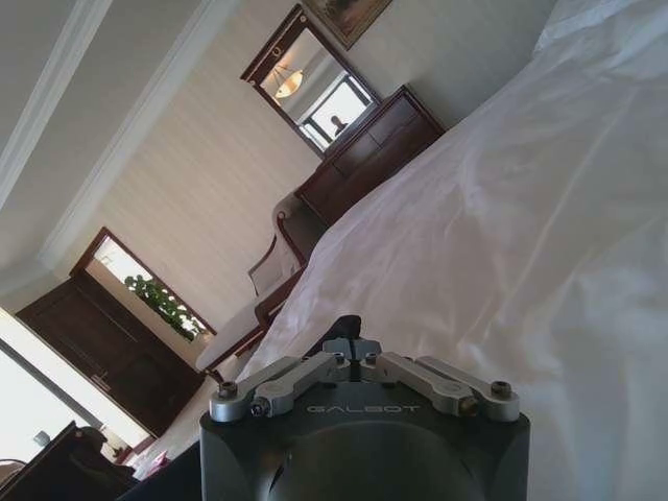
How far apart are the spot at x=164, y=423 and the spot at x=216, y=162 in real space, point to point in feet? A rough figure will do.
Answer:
approximately 10 ft
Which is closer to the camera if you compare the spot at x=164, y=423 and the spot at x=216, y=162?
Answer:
the spot at x=216, y=162
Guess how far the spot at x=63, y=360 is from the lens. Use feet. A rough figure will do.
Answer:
approximately 14 ft
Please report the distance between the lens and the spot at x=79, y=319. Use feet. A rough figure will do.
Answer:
approximately 15 ft
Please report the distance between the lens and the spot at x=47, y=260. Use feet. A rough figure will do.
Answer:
approximately 16 ft
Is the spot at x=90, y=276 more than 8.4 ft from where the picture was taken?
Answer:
yes
